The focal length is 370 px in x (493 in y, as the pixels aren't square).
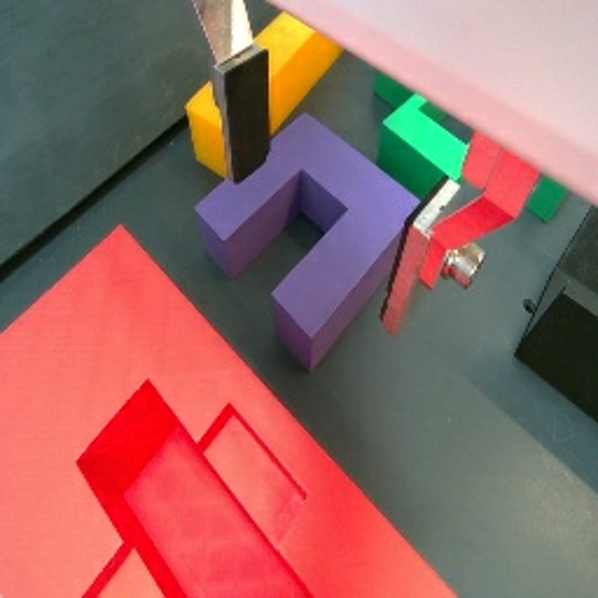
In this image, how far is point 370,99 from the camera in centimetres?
31.6

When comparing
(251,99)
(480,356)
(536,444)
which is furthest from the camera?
(480,356)

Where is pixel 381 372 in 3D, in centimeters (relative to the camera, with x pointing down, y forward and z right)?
(3.0, 20.8, 5.1)

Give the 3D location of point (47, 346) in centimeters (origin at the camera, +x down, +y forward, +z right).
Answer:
(1.5, 15.7, -10.6)

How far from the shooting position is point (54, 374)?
15.2 cm

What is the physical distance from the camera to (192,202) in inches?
10.58

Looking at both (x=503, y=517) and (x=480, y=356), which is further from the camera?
(x=480, y=356)

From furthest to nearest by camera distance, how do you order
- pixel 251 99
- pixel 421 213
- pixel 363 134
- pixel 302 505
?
pixel 363 134 > pixel 251 99 > pixel 302 505 > pixel 421 213

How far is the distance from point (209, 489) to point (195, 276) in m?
0.105

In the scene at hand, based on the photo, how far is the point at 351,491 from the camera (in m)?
0.130

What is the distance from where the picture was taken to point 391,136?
10.02 inches

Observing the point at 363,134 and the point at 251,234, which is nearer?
the point at 251,234

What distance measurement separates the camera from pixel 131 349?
15.6 centimetres

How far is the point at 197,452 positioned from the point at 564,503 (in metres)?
0.179

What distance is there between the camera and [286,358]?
0.213 m

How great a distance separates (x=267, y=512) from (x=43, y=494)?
82 mm

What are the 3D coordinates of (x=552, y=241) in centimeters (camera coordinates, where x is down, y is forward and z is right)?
(-3.1, 24.6, 17.7)

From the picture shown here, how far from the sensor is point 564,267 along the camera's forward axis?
226mm

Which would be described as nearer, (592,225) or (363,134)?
(592,225)

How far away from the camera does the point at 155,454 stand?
0.599 ft

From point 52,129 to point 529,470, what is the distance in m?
0.330

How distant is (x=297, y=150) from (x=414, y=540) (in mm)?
185

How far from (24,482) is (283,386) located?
0.392ft
